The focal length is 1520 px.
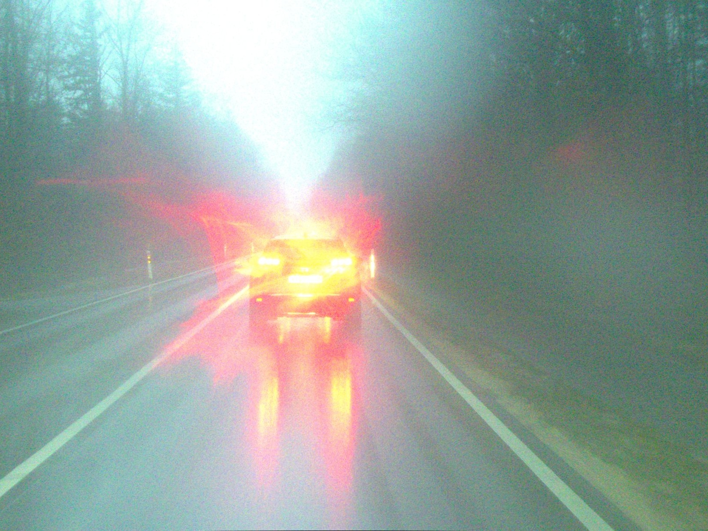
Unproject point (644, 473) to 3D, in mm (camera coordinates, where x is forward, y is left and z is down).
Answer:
(9904, -1893, 1344)

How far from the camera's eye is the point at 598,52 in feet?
131

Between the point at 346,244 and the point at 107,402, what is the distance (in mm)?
9401

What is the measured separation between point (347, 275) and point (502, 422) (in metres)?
10.2

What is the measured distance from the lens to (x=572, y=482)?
9.58m

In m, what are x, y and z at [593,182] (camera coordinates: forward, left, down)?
(49.90, -7.84, -2.69)

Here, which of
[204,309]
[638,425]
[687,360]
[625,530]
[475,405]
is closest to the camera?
[625,530]

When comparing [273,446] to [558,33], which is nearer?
[273,446]

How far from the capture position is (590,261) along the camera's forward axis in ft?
150

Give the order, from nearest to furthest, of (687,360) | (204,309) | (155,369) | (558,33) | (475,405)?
(475,405) < (155,369) < (687,360) < (204,309) < (558,33)

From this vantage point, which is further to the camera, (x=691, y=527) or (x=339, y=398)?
(x=339, y=398)

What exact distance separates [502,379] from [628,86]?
23070 millimetres

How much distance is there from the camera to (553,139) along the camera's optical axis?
49986 mm

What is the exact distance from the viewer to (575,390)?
16.4 meters

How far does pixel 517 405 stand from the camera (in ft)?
45.8

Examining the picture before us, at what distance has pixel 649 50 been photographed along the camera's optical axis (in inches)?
1490

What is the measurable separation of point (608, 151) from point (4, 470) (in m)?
31.8

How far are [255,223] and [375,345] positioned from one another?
8.33 feet

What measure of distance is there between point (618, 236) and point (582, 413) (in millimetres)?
27243

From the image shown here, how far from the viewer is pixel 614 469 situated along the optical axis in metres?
10.2

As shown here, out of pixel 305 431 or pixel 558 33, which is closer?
pixel 305 431

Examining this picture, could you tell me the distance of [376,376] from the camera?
73.8ft

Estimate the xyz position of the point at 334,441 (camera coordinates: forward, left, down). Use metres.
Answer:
(22.39, 0.29, 2.58)
